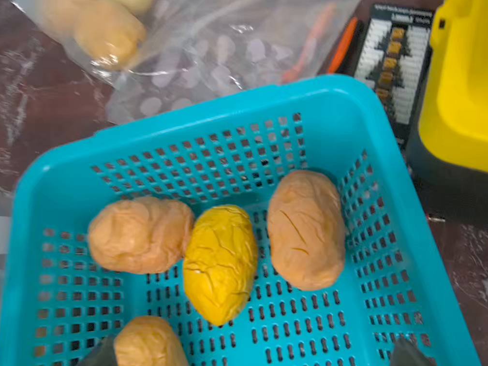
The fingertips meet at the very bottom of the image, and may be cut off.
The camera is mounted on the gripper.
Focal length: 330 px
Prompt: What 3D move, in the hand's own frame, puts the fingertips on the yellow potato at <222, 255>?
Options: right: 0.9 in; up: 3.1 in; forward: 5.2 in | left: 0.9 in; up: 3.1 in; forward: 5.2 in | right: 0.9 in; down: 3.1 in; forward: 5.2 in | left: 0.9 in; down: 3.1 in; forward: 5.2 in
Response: left: 0.9 in; down: 3.1 in; forward: 5.2 in

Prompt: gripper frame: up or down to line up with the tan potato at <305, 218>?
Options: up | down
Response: down

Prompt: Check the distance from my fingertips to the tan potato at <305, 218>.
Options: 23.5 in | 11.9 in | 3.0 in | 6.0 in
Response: 6.0 in

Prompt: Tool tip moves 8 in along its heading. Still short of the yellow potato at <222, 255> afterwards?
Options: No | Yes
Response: No

